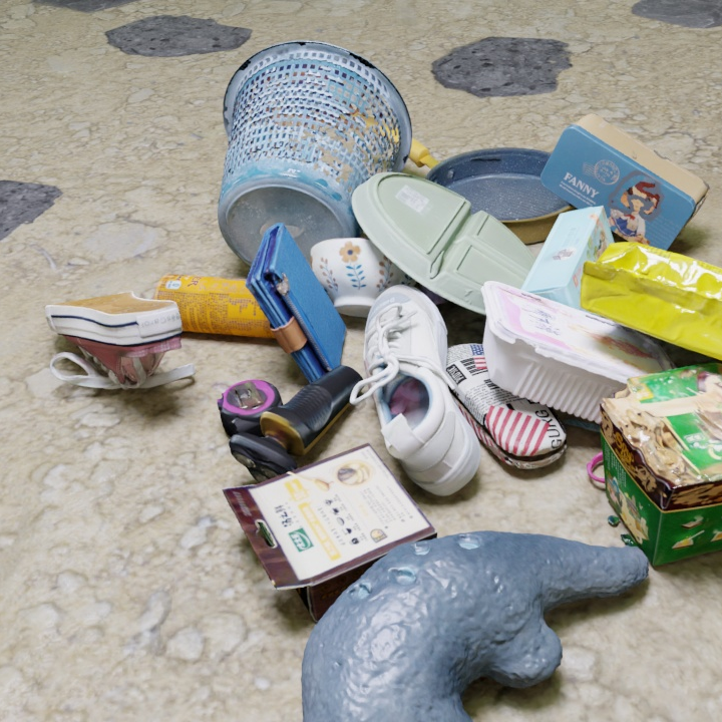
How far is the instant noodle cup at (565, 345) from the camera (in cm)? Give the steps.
Edge pixels: (482, 296), (671, 366)
True size: about 17.2 cm
Apparent size = sqrt((671 - 482)^2 + (366 - 296)^2) = 202 px
Focal length: about 920 px
Distance from the camera = focal length * true size / apparent size = 920 * 17.2 / 202 = 78.3 cm
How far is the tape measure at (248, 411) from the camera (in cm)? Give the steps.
Edge pixels: (217, 403), (282, 403)
True size: about 5.8 cm
Apparent size = 282 - 217 = 65 px
Distance from the camera = focal length * true size / apparent size = 920 * 5.8 / 65 = 82.1 cm
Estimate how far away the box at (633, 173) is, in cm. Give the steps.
Edge pixels: (557, 141), (689, 221)
True size: about 17.4 cm
Apparent size = sqrt((689 - 557)^2 + (221 - 141)^2) = 154 px
Distance from the camera = focal length * true size / apparent size = 920 * 17.4 / 154 = 103.9 cm
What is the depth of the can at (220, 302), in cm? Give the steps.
Edge pixels: (154, 298), (259, 306)
True size: about 10.8 cm
Apparent size = sqrt((259 - 154)^2 + (306 - 298)^2) = 105 px
Distance from the camera = focal length * true size / apparent size = 920 * 10.8 / 105 = 94.6 cm
